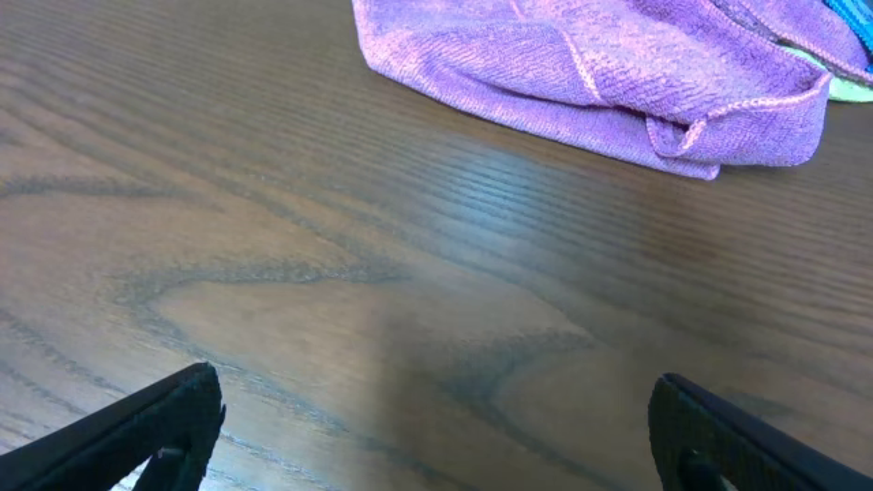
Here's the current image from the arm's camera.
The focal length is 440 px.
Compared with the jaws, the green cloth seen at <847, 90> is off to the right.
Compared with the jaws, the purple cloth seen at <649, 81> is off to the right.
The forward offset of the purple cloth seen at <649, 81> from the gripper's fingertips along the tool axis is 5.1 inches.
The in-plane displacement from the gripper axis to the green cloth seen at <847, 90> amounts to 8.8 inches right and 1.9 inches up.
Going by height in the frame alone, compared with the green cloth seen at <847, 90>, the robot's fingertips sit lower.
